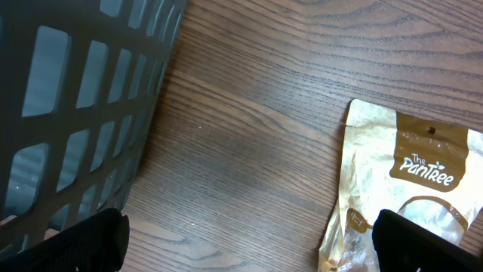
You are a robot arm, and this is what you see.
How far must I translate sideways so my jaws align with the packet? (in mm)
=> Right 159mm.
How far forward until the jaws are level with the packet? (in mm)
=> 122mm.
